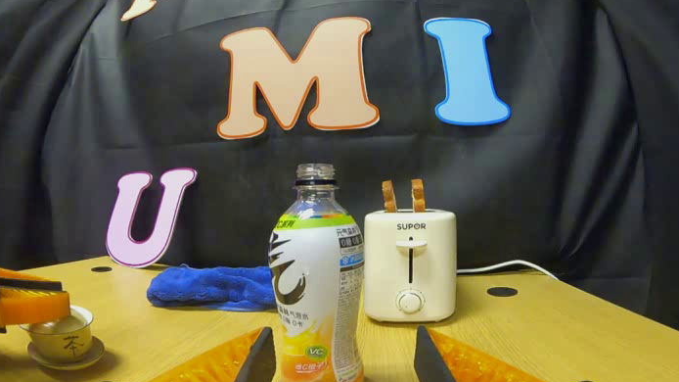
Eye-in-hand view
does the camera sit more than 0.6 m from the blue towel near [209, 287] No
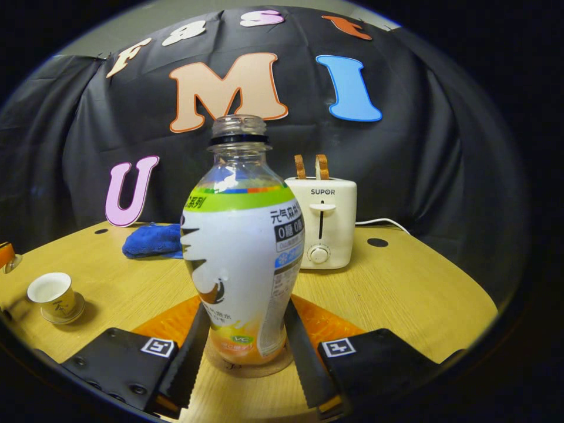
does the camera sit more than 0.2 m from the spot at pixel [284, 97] Yes
